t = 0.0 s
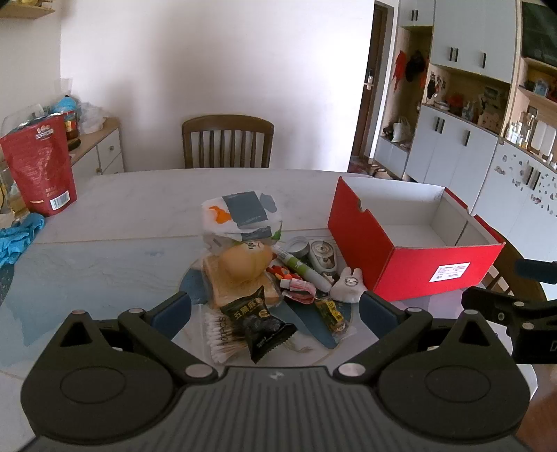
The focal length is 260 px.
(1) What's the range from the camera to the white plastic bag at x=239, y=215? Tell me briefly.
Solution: Close to 0.345m.
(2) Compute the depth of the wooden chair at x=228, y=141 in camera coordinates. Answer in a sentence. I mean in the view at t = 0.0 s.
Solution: It's 1.283m away.
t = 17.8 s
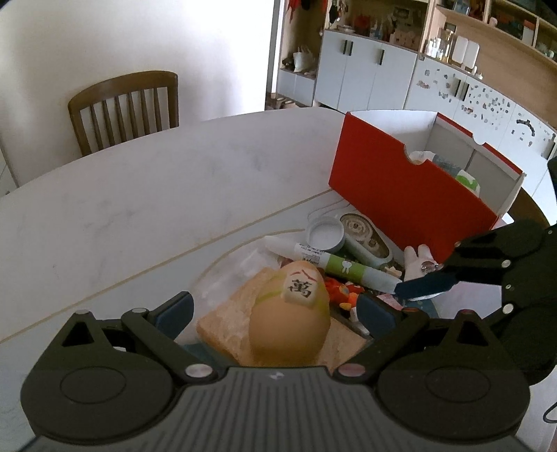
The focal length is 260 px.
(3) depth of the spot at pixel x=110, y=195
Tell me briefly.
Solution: Around 0.300m.
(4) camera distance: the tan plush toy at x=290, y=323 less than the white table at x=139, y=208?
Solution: Yes
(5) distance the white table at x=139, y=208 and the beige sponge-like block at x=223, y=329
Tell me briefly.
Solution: Just about 0.199m.
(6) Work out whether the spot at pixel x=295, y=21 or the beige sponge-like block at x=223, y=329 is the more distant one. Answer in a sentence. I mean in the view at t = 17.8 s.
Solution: The spot at pixel x=295, y=21, it's more distant.
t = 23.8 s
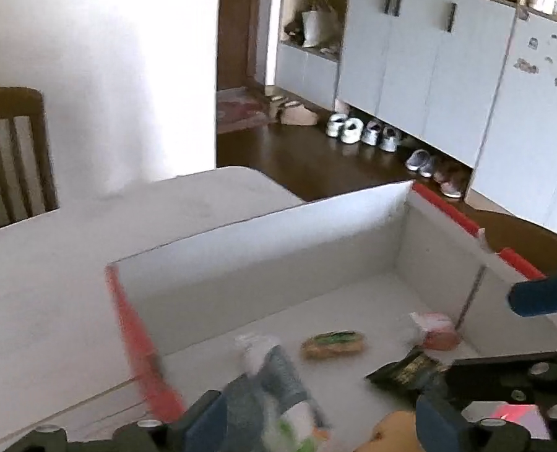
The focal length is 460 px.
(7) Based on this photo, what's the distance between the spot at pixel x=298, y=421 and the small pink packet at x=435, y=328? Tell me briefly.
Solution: About 0.193m.
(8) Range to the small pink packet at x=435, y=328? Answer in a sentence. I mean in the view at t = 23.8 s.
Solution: The small pink packet at x=435, y=328 sits about 0.372m away.
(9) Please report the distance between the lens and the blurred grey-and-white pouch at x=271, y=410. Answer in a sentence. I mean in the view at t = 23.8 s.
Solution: That's 0.243m.
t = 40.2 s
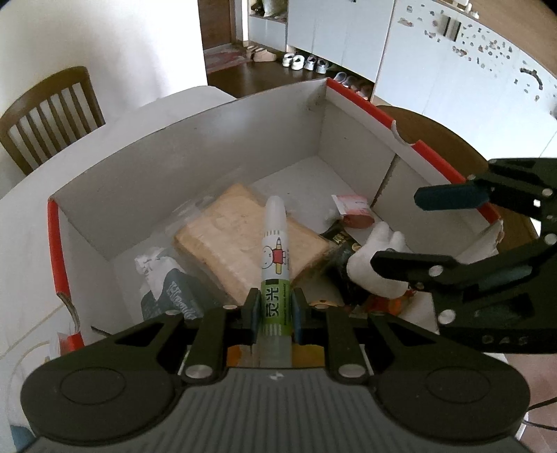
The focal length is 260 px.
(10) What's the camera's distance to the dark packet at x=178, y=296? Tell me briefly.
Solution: Maybe 0.133m.
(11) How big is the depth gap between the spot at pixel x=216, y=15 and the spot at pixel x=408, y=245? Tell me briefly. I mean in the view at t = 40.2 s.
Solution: Around 1.789m, I think.
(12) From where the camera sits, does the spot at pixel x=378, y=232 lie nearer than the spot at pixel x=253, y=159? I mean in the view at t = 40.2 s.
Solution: Yes
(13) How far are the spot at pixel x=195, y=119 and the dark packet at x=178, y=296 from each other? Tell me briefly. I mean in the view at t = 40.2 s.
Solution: Looks like 0.137m.
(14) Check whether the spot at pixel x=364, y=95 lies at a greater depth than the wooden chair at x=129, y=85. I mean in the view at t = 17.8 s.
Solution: Yes
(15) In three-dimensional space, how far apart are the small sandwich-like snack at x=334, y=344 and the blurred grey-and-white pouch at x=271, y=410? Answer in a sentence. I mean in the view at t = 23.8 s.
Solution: It's about 0.134m.
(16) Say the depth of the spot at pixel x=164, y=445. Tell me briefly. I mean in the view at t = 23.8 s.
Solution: Depth: 0.100m.
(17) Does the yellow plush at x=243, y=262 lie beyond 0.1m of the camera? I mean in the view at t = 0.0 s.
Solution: Yes
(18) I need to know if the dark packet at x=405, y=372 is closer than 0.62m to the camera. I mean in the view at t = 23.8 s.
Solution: Yes
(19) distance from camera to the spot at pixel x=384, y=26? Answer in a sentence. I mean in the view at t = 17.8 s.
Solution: I'd estimate 1.729m.
